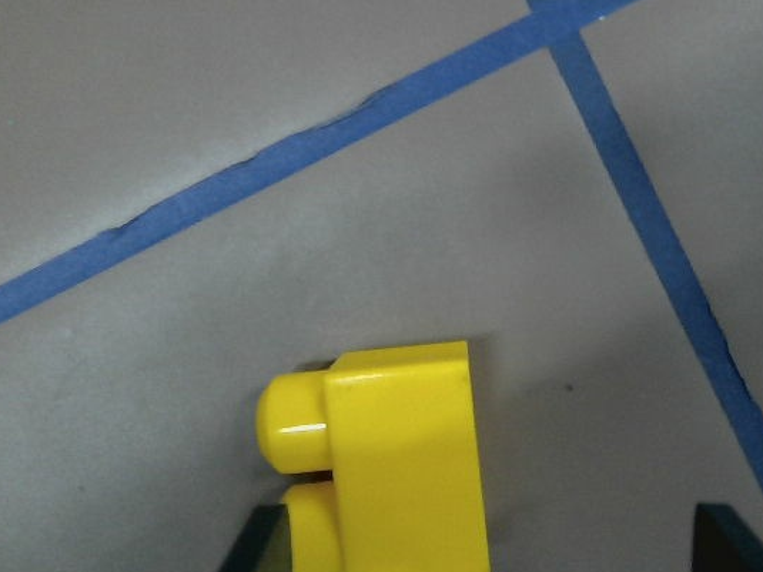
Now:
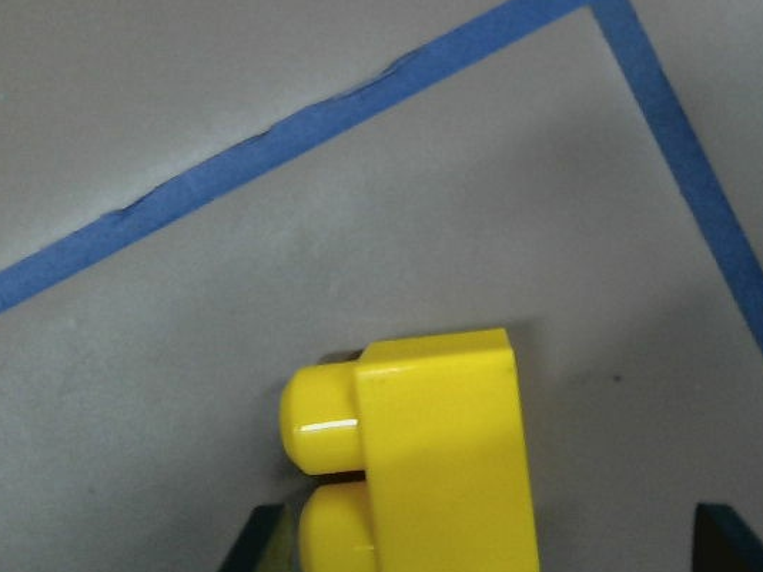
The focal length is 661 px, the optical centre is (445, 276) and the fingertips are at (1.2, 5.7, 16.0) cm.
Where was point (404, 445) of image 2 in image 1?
[368, 447]
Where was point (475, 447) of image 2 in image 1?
[432, 448]
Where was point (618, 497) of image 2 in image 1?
[569, 498]
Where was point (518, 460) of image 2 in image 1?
[471, 460]
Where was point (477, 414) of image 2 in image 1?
[434, 418]
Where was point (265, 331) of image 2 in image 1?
[247, 342]
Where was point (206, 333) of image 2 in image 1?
[191, 342]
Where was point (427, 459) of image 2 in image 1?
[388, 459]
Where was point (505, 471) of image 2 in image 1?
[459, 471]
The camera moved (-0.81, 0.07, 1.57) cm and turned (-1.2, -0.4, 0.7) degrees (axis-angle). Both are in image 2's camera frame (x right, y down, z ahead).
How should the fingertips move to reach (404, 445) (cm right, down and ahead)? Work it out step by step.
Same point in image 1: (368, 447)
Lens distortion: small
Without the rotation = (368, 447) rotated by (1.2, 0.4, -0.7) degrees = (375, 433)
Shift in x = 375 - 404 = -29 px
Pixels from centre = 375 - 445 = -70 px
Depth = (focal length * move right - pixels from centre * move ahead) / shift = (661 * (-0.81) - (-70) * 1.57) / (-29) = (-535.41 - (-109.9)) / (-29) = -425.51 / (-29) = 14.7 cm
Right of the camera = (x - centre x) * depth / focal length = (404 - 445) * 14.7 / 661 = -0.9 cm
Down from the camera = (y - centre y) * depth / focal length = (445 - 276) * 14.7 / 661 = 3.8 cm
Offset = (right, down, depth) - fingertips = (-0.9, 3.8, 14.7) - (1.2, 5.7, 16.0) = (-2.1, -1.9, -1.3) cm
Between the fingers? no
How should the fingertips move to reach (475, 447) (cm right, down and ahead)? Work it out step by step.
Same point in image 1: (432, 448)
Lens distortion: small
Without the rotation = (432, 448) rotated by (1.2, 0.4, -0.7) degrees = (439, 433)
Shift in x = 439 - 475 = -36 px
Pixels from centre = 439 - 445 = -6 px
Depth = (focal length * move right - pixels from centre * move ahead) / shift = (661 * (-0.81) - (-6) * 1.57) / (-36) = (-535.41 - (-9.42)) / (-36) = -525.99 / (-36) = 14.6 cm
Right of the camera = (x - centre x) * depth / focal length = (475 - 445) * 14.6 / 661 = 0.7 cm
Down from the camera = (y - centre y) * depth / focal length = (447 - 276) * 14.6 / 661 = 3.8 cm
Offset = (right, down, depth) - fingertips = (0.7, 3.8, 14.6) - (1.2, 5.7, 16.0) = (-0.5, -1.9, -1.4) cm
Between the fingers? no
